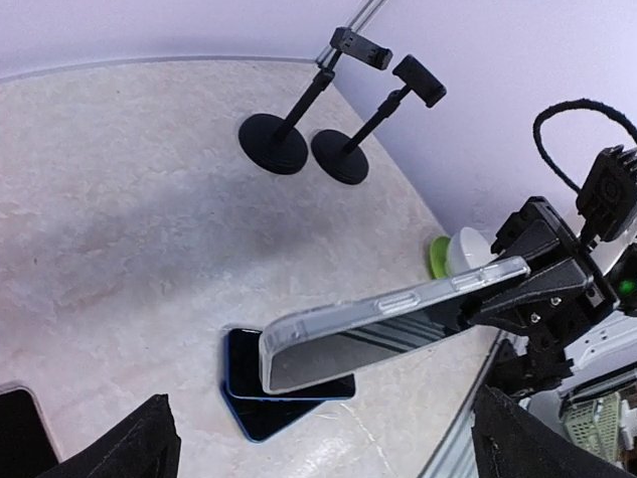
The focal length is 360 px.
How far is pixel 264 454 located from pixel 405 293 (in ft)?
0.828

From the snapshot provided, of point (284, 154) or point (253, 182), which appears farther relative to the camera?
point (284, 154)

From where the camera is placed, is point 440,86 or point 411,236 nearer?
point 440,86

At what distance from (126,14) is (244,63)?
0.250 m

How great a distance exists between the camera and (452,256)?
0.577 meters

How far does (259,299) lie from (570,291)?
30.2 centimetres

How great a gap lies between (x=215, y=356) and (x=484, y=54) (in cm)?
69.3

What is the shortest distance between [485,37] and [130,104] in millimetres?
641

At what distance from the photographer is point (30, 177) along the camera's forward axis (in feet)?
0.940

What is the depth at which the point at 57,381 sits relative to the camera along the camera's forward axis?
0.226 metres

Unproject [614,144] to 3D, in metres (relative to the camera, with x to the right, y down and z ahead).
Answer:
(0.542, -0.174, 0.477)

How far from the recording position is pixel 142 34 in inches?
17.35

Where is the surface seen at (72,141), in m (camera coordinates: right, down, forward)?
(-0.285, -0.114, 0.335)

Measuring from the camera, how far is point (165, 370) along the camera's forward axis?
288mm

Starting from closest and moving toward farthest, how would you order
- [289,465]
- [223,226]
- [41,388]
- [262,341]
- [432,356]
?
[262,341] → [41,388] → [289,465] → [223,226] → [432,356]

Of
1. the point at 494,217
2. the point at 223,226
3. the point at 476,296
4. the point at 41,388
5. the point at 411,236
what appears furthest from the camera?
the point at 494,217

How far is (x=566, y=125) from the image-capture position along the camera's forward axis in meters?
0.530

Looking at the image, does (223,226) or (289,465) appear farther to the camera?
(223,226)

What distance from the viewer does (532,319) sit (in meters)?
0.198

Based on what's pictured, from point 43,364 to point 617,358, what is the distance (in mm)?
975

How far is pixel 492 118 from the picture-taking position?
0.622m

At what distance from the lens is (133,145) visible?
383mm

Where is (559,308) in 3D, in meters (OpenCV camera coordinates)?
(0.151, 0.044, 0.185)
